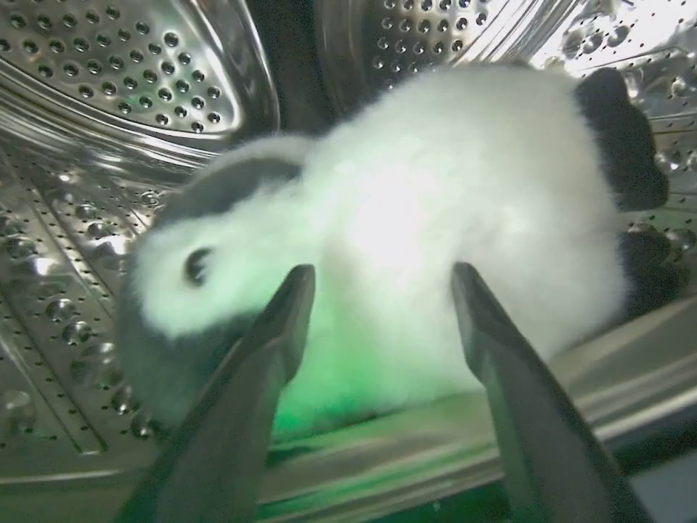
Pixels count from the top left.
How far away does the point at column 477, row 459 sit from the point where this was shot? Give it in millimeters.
81 mm

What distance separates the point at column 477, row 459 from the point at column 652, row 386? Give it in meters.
0.043 m

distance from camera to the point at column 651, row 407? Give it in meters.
0.070 m

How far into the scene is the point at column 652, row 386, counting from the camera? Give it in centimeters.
7.1 cm

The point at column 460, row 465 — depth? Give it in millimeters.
82 mm

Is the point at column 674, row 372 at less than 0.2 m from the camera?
yep

